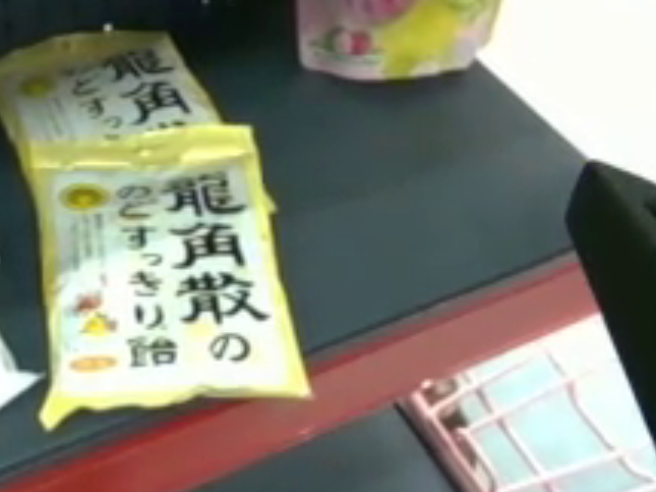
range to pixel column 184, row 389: 48 cm
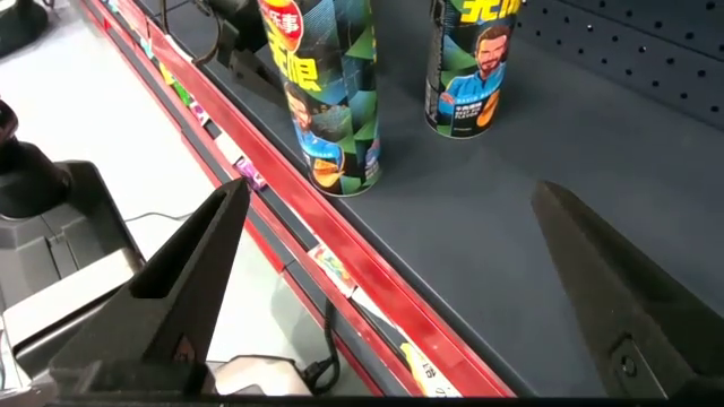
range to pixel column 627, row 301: 8 cm
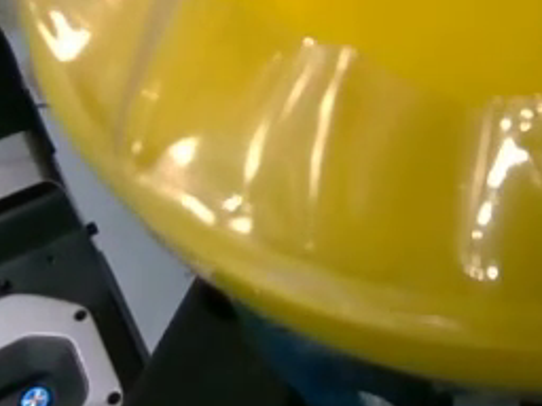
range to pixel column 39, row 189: 52 cm
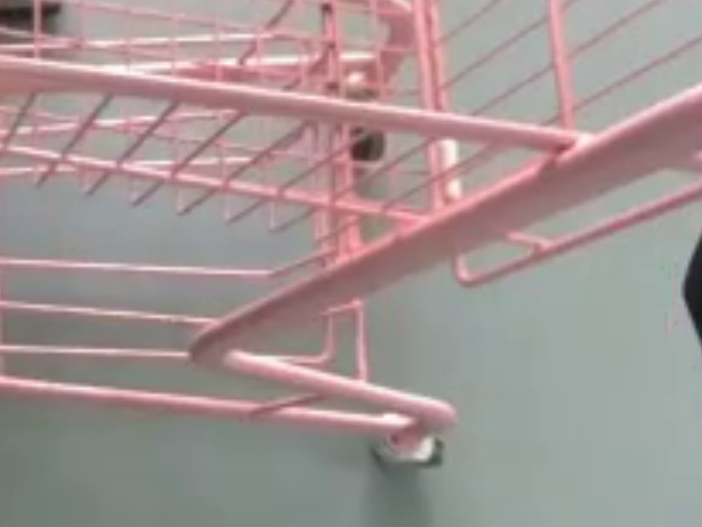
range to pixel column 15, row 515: 105 cm
